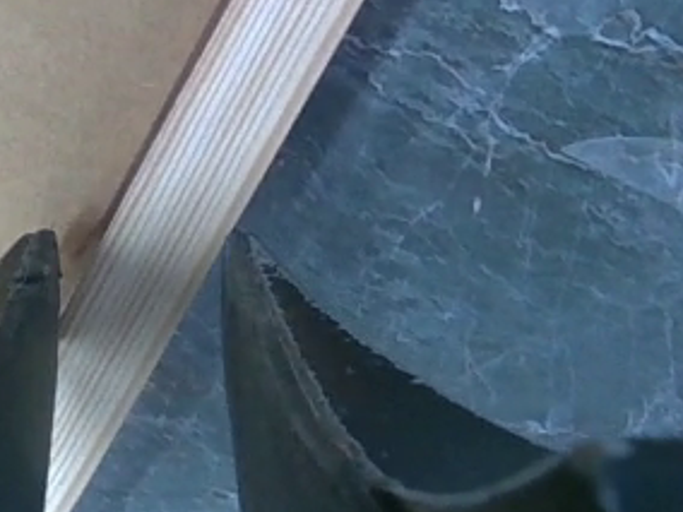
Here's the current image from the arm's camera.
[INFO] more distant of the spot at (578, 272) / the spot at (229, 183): The spot at (578, 272).
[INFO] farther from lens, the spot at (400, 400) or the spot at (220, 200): The spot at (220, 200).
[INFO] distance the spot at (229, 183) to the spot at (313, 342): 49 mm.
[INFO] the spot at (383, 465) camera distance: 72 mm.
